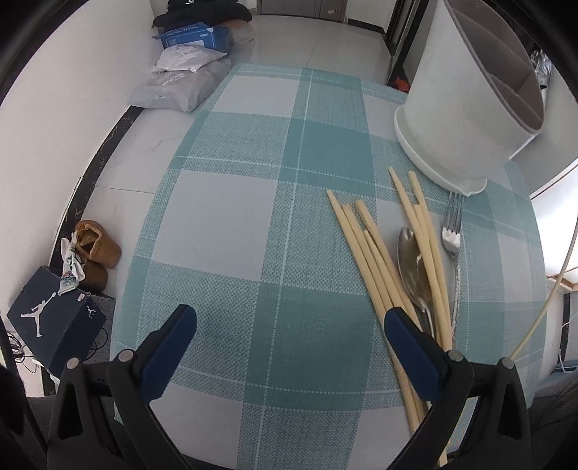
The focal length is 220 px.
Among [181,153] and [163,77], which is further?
[163,77]

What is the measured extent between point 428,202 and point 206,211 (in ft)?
0.560

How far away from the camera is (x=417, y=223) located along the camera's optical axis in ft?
0.460

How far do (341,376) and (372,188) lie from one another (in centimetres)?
13.0

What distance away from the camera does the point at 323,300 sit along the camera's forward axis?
0.127m

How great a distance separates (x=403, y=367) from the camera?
78 millimetres

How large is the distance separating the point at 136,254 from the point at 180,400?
0.100 meters

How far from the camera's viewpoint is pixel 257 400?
10.6 centimetres

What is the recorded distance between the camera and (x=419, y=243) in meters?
0.135

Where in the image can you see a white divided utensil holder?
(466, 94)

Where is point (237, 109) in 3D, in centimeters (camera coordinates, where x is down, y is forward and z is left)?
(-12.6, 17.3, 4.8)

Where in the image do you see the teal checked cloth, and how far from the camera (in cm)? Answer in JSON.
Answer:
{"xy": [274, 224], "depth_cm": 14.0}

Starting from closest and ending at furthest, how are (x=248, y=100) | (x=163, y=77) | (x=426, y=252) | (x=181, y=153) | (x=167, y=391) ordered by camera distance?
(x=167, y=391), (x=426, y=252), (x=181, y=153), (x=248, y=100), (x=163, y=77)

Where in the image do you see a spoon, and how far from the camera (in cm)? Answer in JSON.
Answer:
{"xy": [412, 260], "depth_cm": 12.9}

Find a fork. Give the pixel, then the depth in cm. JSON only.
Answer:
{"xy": [451, 238], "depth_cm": 14.3}

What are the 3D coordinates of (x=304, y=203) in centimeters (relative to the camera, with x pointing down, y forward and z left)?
(-2.8, 14.6, -1.0)

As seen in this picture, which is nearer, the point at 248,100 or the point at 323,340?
the point at 323,340

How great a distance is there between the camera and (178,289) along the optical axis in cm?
12.3

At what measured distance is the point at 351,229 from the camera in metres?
0.140

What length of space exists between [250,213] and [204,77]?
914mm

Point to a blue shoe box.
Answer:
(54,321)

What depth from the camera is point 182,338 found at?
0.086 metres
